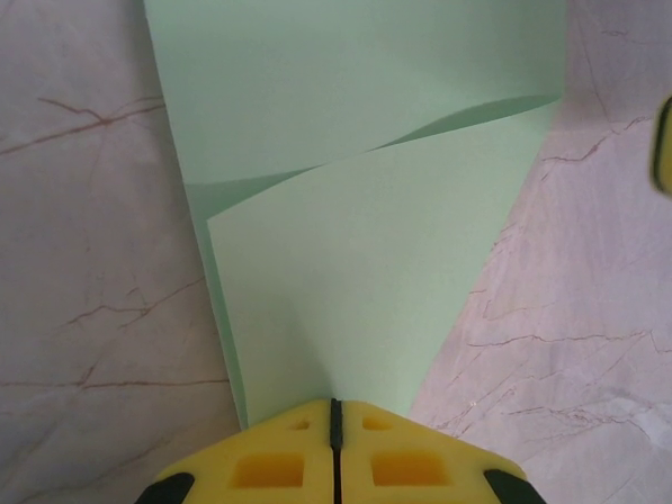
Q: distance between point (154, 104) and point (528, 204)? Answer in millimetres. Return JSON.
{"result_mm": 94}

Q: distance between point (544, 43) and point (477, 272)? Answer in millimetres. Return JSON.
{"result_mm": 59}

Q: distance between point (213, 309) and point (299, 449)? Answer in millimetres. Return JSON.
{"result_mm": 27}

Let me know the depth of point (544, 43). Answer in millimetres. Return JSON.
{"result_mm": 108}

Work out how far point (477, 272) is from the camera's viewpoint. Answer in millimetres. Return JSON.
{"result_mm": 111}

